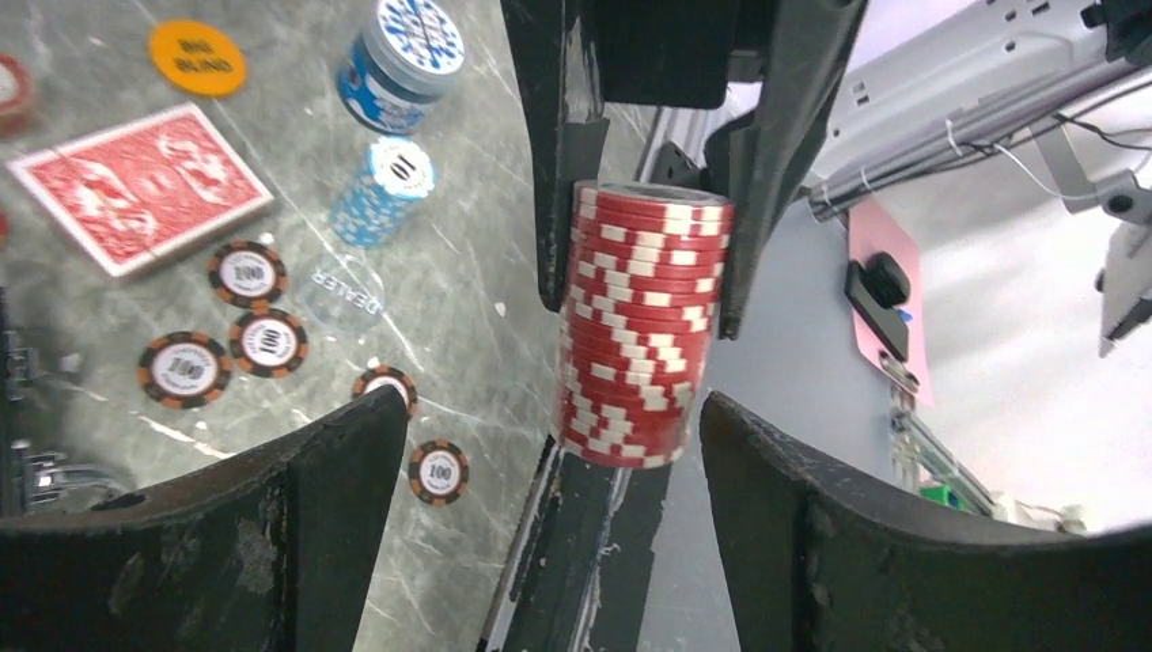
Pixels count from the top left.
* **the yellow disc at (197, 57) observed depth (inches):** 13
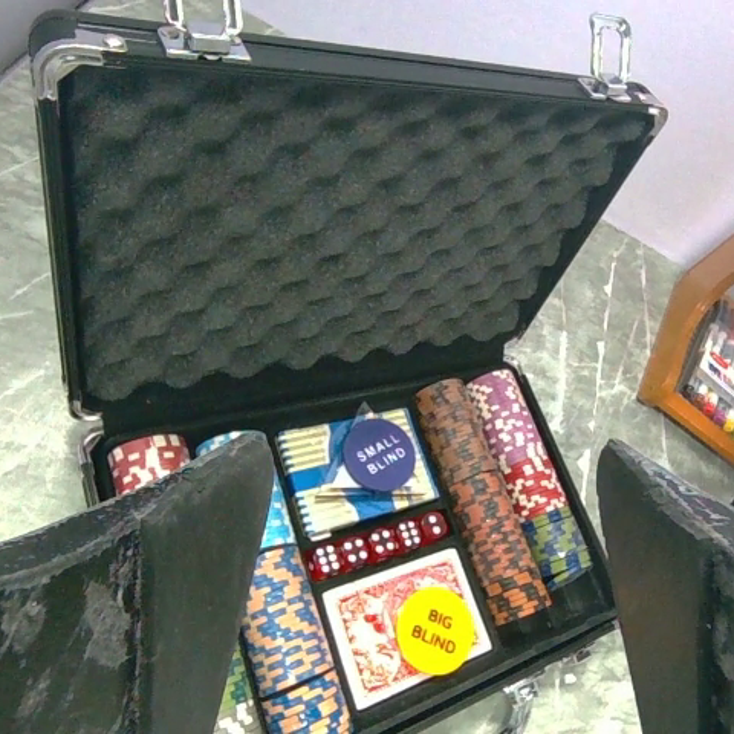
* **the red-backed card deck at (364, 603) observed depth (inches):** 15
